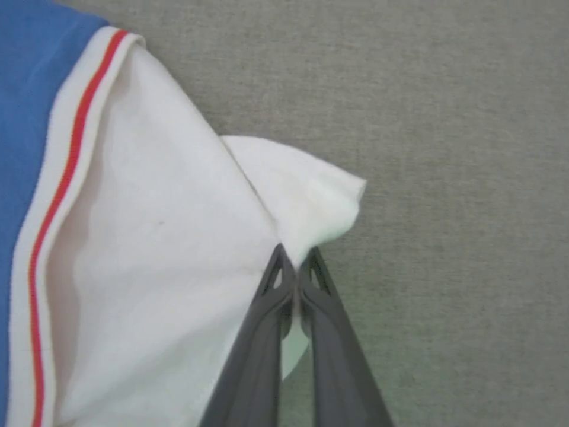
- Looking at this photo, what's the depth of the spot at (281, 218)?
[A] 7 in [B] 5 in
- B
- How far from the spot at (281, 218) is the spot at (42, 95)?
[A] 4 in [B] 6 in [C] 9 in
- A
- Find which of the spot at (453, 24) and the spot at (42, 95) lies farther from the camera.
[A] the spot at (453, 24) [B] the spot at (42, 95)
- A
- I want to know how far the spot at (305, 142) is from the camera.
[A] 21 in [B] 10 in [C] 3 in [D] 5 in
- D
